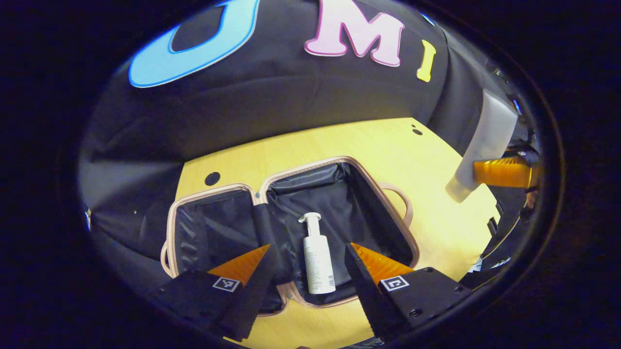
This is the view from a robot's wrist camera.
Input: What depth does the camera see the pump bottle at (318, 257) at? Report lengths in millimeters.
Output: 227 mm
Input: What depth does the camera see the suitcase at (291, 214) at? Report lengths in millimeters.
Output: 316 mm
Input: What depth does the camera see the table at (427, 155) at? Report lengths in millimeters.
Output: 494 mm
